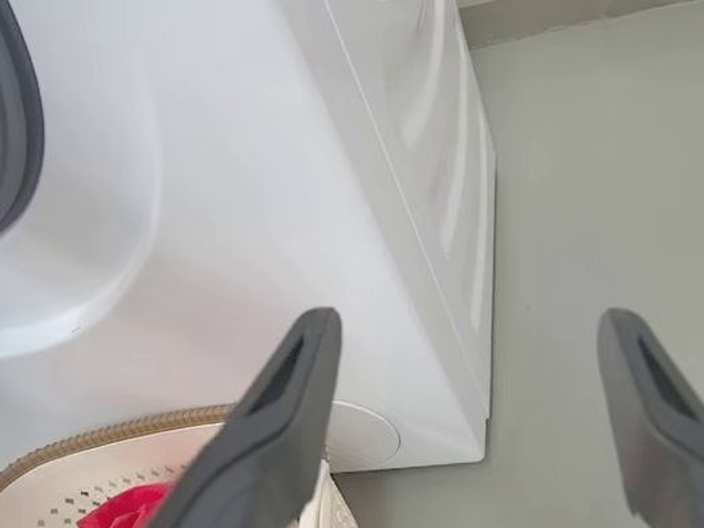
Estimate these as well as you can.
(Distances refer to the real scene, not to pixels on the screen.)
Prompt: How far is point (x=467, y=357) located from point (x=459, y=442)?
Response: 6.1cm

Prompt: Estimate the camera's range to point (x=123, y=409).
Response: 51.0cm

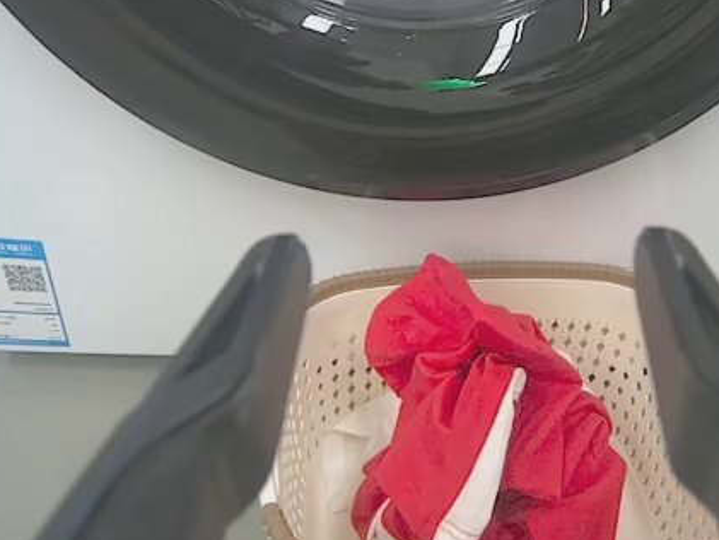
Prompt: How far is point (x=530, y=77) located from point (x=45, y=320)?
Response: 39.6cm

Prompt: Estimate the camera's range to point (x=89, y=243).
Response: 58.3cm

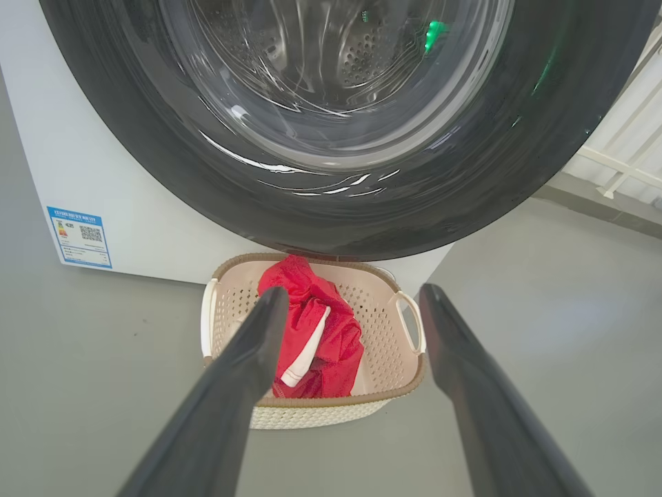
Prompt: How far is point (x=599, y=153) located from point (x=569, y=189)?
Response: 23.4cm

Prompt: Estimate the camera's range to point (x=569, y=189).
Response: 136.3cm

